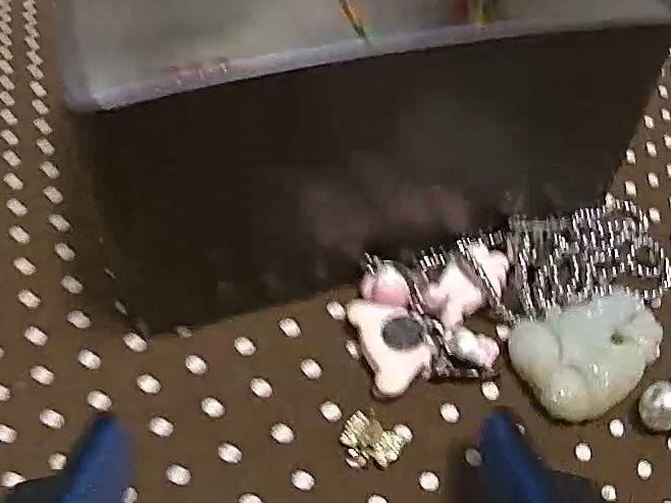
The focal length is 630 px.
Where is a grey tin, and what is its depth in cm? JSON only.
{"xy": [362, 160], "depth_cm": 12.4}
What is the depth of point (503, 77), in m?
0.120
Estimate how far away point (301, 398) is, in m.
0.137
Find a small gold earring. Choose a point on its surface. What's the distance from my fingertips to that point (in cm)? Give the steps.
Where the fingertips would meet: pixel (301, 424), depth ≈ 13.1 cm
Small gold earring: pixel (374, 438), depth ≈ 12.8 cm
Forward = object depth - fingertip depth = 12.8 - 13.1 = -0.3 cm
Right of the fingertips ≈ 1.5 cm
Down from the fingertips ≈ 0.2 cm
Total distance = √(forward² + right² + down²) = √((-0.3)² + 1.5² + 0.2²) = 1.5 cm
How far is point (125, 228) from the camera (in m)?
0.117
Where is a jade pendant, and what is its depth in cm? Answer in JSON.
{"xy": [583, 354], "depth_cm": 13.6}
